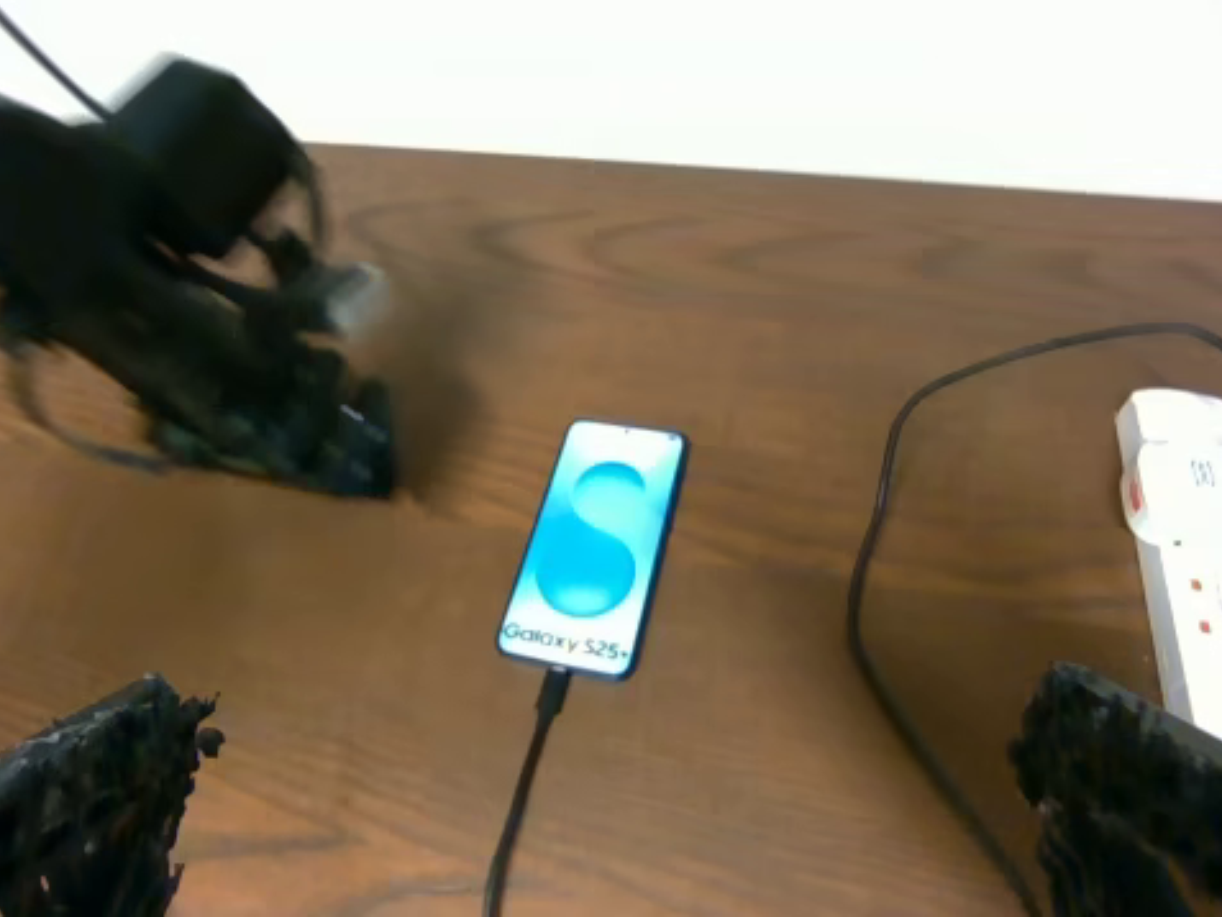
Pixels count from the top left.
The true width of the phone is 0.075m.
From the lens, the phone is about 0.462m away.
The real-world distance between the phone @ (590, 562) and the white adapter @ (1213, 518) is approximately 0.305m.
